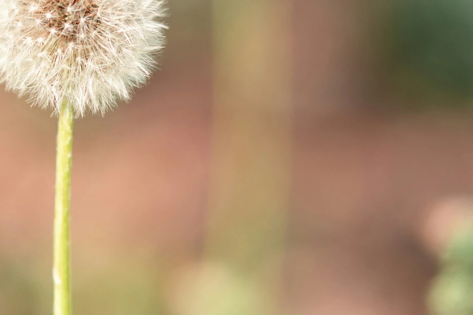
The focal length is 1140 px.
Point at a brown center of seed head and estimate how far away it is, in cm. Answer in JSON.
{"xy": [65, 17], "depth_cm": 24.4}
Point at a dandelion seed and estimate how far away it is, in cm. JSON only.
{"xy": [67, 21], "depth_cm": 24.3}
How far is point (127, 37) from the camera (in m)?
0.244
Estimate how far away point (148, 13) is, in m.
0.249
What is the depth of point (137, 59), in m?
0.241
